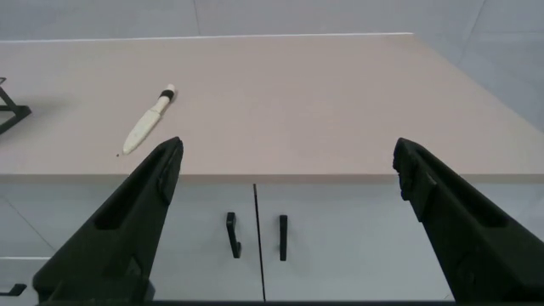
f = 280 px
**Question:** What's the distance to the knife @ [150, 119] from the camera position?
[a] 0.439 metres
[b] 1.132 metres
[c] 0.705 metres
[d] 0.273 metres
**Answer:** a

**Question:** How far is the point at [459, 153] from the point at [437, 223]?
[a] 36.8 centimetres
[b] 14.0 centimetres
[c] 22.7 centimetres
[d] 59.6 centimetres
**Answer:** a

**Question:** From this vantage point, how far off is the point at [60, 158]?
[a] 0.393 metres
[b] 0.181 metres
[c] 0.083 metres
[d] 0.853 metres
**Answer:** a

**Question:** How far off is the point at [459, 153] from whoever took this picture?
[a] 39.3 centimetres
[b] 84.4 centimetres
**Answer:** a

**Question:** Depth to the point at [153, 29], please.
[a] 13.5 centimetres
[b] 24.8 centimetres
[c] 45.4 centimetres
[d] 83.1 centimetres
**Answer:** d

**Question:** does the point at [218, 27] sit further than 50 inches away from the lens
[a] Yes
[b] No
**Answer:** b

